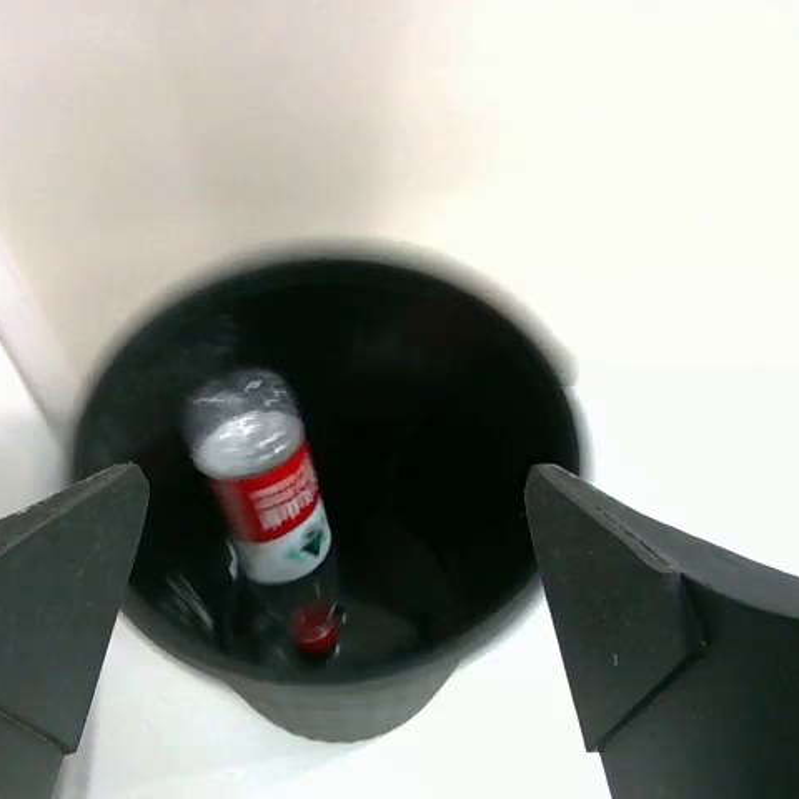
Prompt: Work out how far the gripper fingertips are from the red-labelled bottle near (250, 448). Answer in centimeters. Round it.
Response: Distance from the claw tips to the red-labelled bottle near (250, 448) is estimated at 23 cm.

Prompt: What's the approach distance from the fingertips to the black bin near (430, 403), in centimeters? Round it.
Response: To be level with the black bin near (430, 403), the gripper must still advance 18 cm.

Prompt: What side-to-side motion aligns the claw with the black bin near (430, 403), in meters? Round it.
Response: The left/right displacement of the black bin near (430, 403) relative to the tool tip is 0.04 m right.

